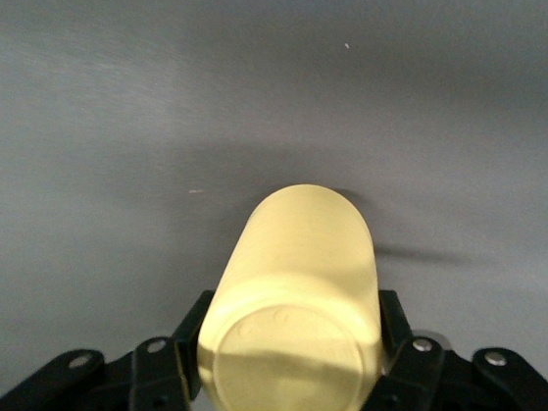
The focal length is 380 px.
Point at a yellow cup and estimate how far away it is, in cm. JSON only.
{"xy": [290, 336], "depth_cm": 10.7}
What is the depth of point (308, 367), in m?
0.109
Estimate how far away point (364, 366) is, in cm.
10.9
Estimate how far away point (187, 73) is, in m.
0.195
